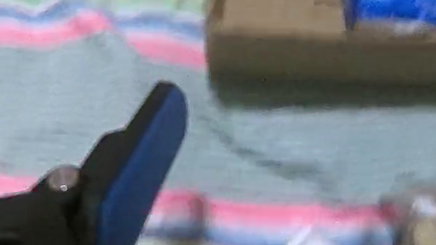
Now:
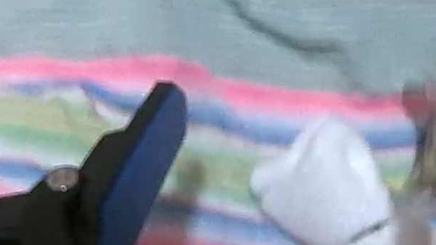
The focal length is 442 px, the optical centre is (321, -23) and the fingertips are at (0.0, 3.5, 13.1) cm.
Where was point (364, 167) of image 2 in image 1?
out of view
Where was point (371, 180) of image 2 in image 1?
out of view
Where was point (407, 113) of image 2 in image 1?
[382, 223]
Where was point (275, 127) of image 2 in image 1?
[263, 240]
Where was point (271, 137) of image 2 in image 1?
out of view
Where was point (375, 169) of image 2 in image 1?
out of view
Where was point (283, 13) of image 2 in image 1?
[264, 138]
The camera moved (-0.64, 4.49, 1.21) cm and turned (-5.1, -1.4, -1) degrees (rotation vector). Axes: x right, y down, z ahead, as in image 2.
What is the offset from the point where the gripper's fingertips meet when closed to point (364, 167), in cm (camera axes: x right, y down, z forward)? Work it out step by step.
Match in image 1: out of view, so can't triangulate
Estimated depth ≈ 16.4 cm
Right of the camera ≈ 1.7 cm
Down from the camera ≈ 7.6 cm
Offset = (right, down, depth) − fingertips = (1.7, 7.6, 16.4) − (0.0, 3.5, 13.1) = (1.7, 4.1, 3.3) cm
Between the fingers? no
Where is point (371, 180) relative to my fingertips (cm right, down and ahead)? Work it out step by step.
Match in image 1: out of view, so can't triangulate
Estimated depth ≈ 16.1 cm
Right of the camera ≈ 2.0 cm
Down from the camera ≈ 8.1 cm
Offset = (right, down, depth) − fingertips = (2.0, 8.1, 16.1) − (0.0, 3.5, 13.1) = (2.0, 4.6, 3.0) cm
Between the fingers? no
